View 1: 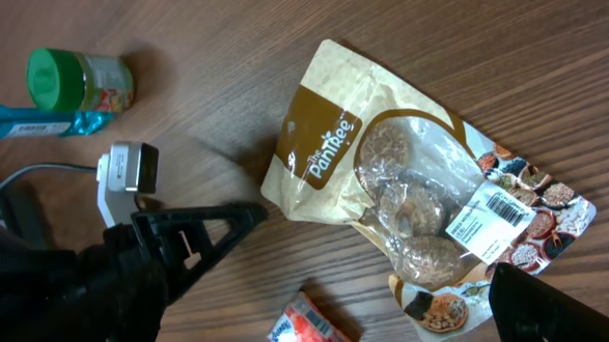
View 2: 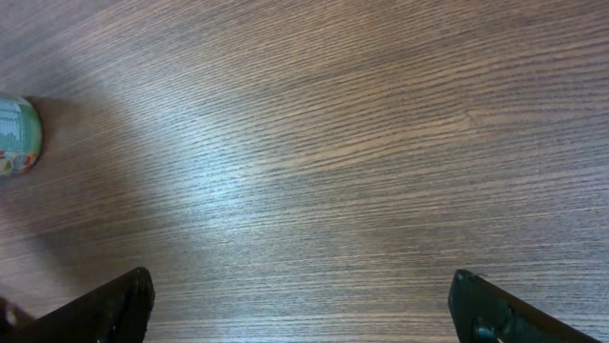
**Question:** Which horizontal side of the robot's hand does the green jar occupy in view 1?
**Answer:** left

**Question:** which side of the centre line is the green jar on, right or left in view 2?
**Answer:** left

